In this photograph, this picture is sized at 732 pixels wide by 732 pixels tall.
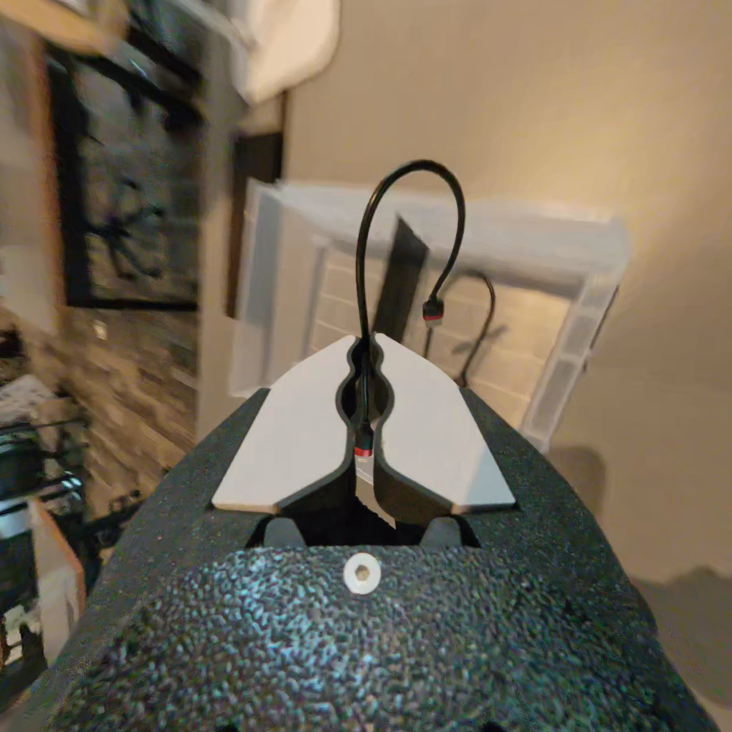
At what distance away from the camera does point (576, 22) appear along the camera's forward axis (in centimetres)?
22.5

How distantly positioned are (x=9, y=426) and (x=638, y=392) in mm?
5078

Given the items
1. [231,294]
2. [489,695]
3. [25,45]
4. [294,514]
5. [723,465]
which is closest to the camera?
[489,695]

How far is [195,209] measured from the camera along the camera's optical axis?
1.782m

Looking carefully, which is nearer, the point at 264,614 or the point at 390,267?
the point at 264,614

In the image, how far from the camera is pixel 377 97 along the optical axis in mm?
313

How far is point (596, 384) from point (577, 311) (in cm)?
7.6

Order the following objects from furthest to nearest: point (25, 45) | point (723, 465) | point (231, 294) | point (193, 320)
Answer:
point (193, 320)
point (25, 45)
point (231, 294)
point (723, 465)

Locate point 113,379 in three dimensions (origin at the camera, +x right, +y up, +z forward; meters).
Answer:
(-2.235, -0.120, 2.718)

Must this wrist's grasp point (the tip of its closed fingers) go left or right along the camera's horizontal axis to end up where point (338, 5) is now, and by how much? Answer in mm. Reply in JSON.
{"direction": "left", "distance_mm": 28}

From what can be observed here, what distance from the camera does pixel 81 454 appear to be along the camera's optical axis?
11.245 feet

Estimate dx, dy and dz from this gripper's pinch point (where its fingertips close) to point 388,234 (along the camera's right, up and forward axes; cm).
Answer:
(2.2, 11.6, 15.4)

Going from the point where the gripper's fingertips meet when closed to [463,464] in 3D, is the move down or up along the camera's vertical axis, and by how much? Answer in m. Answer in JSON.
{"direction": "down", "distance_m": 0.034}

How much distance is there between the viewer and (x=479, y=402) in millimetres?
89

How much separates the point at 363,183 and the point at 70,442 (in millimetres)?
4806

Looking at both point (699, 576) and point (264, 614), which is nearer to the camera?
point (264, 614)

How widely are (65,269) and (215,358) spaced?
3.936ft

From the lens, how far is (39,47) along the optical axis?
3.144ft

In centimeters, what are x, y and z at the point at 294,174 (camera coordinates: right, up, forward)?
(-8.9, 23.8, 38.2)

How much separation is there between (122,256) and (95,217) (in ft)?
2.053

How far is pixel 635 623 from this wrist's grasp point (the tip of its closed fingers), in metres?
0.116

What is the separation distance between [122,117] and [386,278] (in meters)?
2.934

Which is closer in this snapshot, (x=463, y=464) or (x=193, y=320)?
(x=463, y=464)

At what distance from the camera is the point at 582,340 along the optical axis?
208 millimetres

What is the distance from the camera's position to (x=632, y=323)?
0.231m

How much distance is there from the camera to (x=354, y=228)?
0.318 m

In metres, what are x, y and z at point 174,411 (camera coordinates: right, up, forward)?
(-1.371, -0.327, 2.202)
